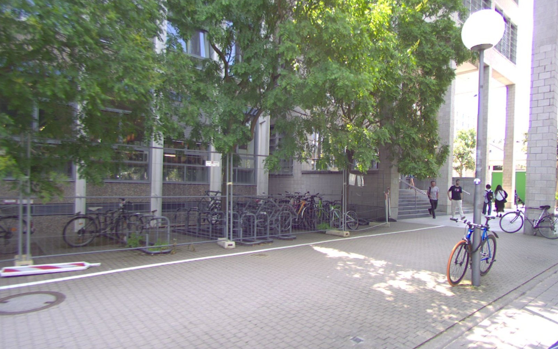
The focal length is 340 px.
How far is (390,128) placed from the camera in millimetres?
8914

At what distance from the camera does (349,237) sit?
29.1ft

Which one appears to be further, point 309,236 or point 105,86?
point 309,236

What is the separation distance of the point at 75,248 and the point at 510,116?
28.7 meters

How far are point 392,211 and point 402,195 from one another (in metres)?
3.94

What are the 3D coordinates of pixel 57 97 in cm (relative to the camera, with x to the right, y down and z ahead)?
(-318, -105, 495)

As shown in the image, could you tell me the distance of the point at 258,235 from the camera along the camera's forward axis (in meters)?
9.26

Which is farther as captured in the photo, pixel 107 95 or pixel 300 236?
pixel 300 236

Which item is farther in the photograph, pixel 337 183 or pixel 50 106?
pixel 337 183

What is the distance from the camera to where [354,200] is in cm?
1584

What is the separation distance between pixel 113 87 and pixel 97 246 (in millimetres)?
3482

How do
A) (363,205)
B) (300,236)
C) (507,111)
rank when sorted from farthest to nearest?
(507,111) > (363,205) > (300,236)

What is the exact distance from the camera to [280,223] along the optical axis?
33.3ft

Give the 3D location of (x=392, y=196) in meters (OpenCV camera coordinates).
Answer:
(4.81, 0.88, 14.47)

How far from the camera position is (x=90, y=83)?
16.2 ft

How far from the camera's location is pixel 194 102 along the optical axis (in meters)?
6.96

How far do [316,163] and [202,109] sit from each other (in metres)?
2.68

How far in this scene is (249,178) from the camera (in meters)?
17.8

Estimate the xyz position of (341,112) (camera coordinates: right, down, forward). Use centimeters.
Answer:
(152, -144, 836)

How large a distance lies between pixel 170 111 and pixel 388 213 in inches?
343

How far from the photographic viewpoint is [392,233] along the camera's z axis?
9.95m

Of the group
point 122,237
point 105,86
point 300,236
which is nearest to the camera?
point 105,86

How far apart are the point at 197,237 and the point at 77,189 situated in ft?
20.8
